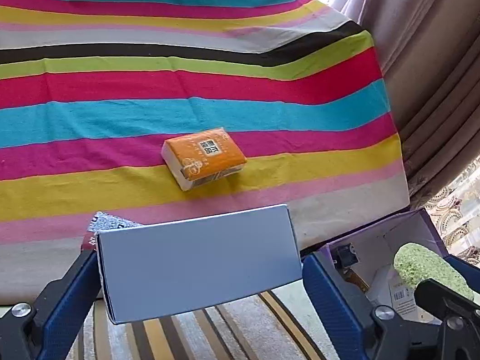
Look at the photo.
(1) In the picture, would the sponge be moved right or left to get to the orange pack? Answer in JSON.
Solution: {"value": "left"}
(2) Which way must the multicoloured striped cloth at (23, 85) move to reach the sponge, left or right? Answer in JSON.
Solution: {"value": "right"}
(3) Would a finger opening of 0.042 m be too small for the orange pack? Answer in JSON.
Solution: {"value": true}
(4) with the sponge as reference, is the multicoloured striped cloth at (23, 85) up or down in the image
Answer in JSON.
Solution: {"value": "up"}
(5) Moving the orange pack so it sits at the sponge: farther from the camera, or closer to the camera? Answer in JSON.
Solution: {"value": "closer"}
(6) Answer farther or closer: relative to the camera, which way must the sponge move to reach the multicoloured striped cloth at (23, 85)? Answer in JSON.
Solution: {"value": "farther"}
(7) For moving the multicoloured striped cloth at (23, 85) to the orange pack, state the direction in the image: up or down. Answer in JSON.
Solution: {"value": "down"}
